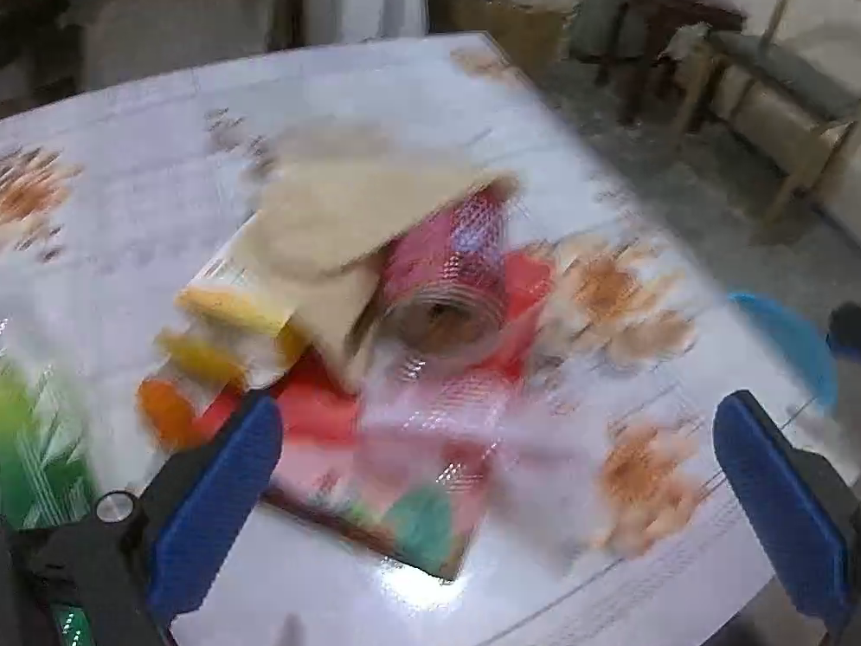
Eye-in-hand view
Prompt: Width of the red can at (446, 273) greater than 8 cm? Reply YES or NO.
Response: NO.

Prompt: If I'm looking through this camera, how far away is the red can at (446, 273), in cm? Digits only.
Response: 25.1

